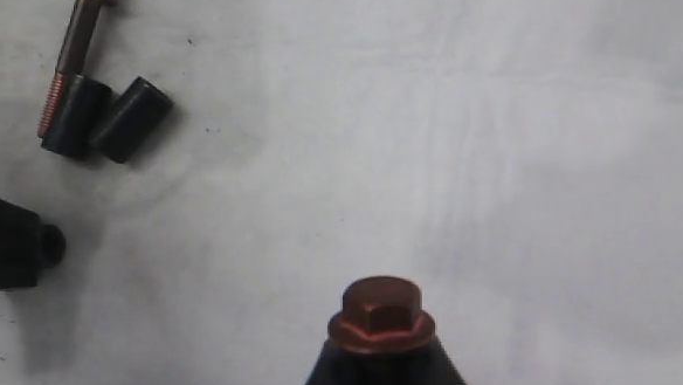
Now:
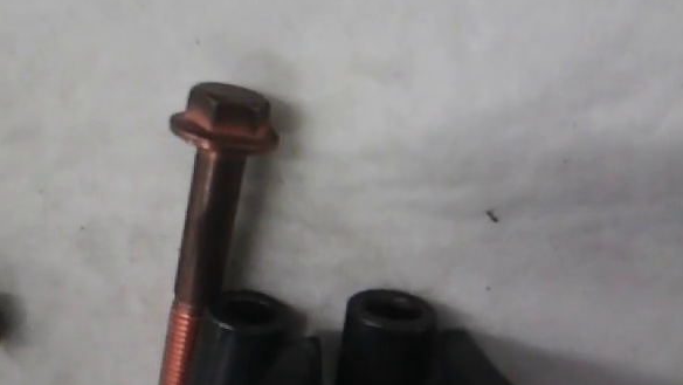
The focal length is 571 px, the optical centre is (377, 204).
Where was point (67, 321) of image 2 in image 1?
out of view
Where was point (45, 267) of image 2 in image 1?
out of view
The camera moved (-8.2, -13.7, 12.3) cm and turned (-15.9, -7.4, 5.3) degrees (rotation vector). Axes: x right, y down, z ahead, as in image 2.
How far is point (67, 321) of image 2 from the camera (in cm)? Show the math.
Match in image 1: out of view, so can't triangulate
Estimated depth ≈ 13.4 cm
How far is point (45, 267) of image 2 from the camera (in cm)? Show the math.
Match in image 1: out of view, so can't triangulate
Estimated depth ≈ 13.2 cm
